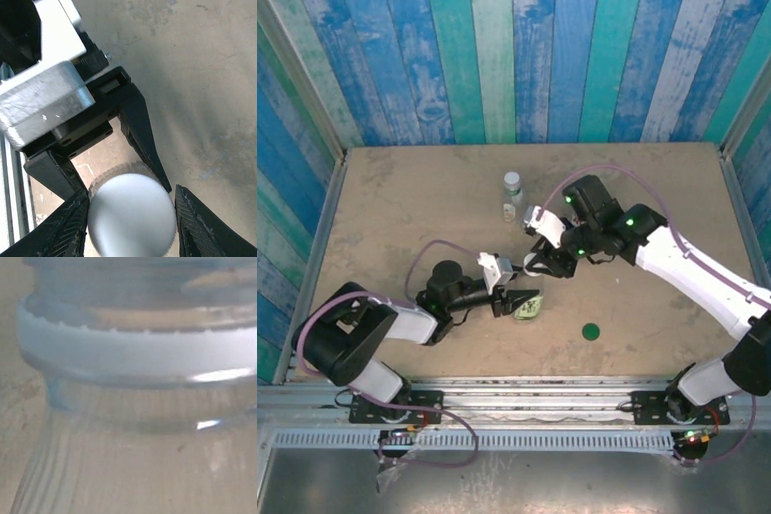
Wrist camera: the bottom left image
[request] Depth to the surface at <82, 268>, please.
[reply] About 6.4cm from the camera.
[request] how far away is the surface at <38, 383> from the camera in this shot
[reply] Approximately 39.5cm.
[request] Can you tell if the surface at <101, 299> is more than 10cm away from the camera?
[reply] no
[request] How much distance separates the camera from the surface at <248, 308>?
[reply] Close to 6.3cm.
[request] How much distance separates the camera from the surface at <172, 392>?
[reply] The camera is 6.4cm from the surface at <172, 392>.
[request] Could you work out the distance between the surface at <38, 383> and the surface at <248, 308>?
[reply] Around 34.4cm.
